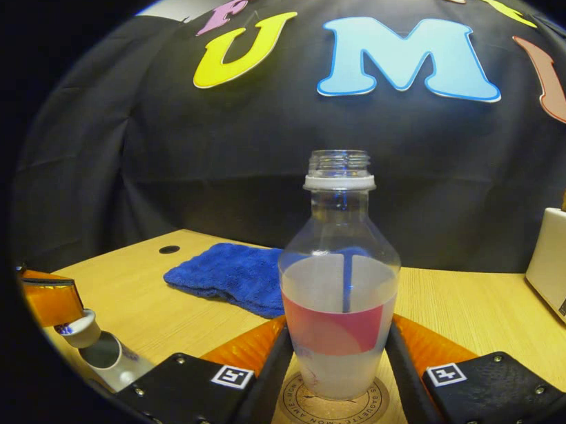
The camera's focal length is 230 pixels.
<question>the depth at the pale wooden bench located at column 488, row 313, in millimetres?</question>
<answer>166 millimetres</answer>
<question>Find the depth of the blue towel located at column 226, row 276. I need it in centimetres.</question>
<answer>30.5 centimetres</answer>
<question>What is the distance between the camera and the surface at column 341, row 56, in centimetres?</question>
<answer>35.7 centimetres</answer>
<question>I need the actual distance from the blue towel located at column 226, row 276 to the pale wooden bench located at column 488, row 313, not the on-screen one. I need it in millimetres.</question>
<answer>379 millimetres</answer>
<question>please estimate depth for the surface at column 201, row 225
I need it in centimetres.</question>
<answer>65.4 centimetres</answer>
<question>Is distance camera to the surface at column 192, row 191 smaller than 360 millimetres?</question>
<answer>nope</answer>
